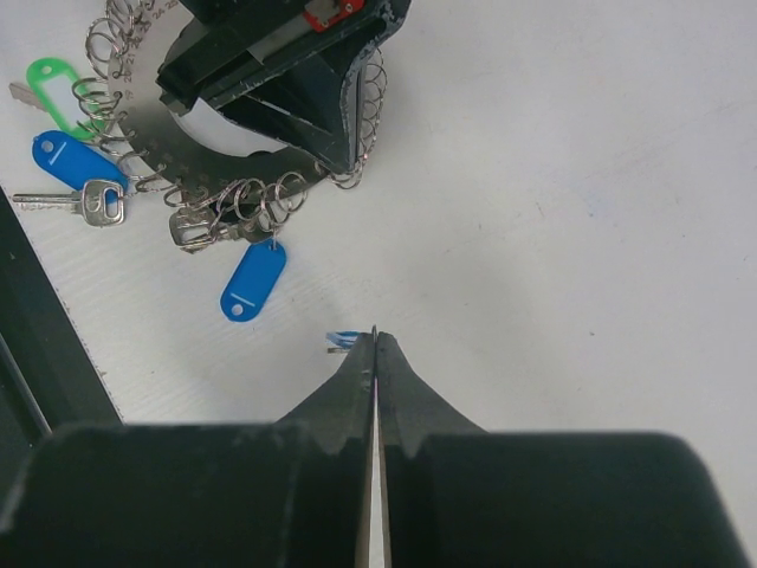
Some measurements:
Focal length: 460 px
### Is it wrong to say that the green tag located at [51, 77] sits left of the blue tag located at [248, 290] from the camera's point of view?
No.

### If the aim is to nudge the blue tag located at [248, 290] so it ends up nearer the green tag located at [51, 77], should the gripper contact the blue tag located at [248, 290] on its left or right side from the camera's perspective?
Right.

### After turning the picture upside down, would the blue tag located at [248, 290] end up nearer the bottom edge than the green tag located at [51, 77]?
No.

